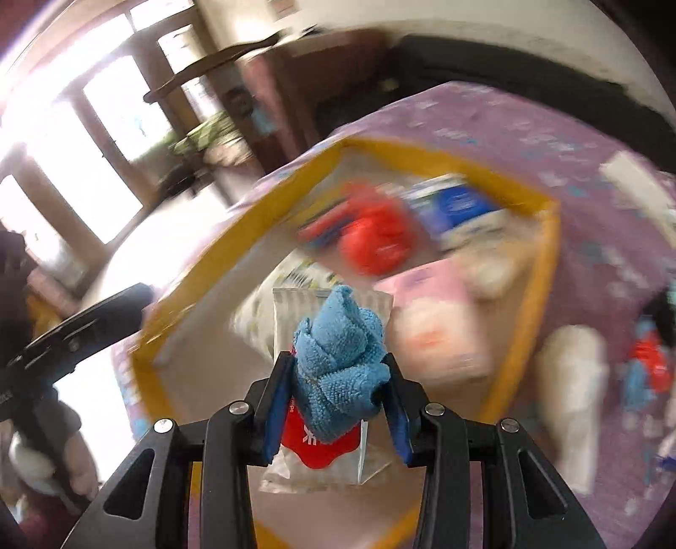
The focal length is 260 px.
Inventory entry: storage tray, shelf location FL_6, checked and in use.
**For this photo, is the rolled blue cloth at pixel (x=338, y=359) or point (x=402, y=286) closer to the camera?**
Comparing the rolled blue cloth at pixel (x=338, y=359) and point (x=402, y=286), the smaller distance from the camera belongs to the rolled blue cloth at pixel (x=338, y=359).

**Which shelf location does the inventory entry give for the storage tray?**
FL_6

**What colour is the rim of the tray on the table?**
Yellow

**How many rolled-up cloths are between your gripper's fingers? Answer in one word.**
One

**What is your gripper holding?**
A bundled blue cloth

